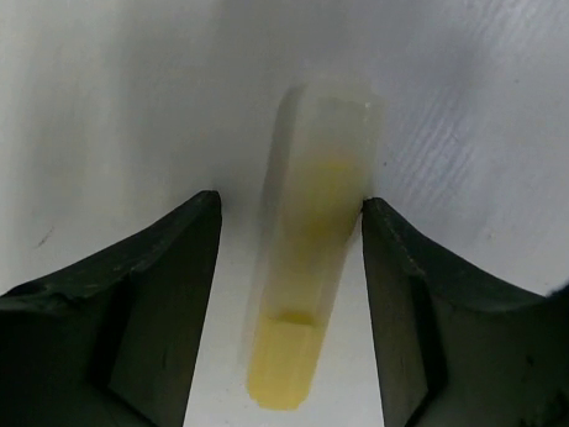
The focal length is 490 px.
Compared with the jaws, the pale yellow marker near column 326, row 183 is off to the right.
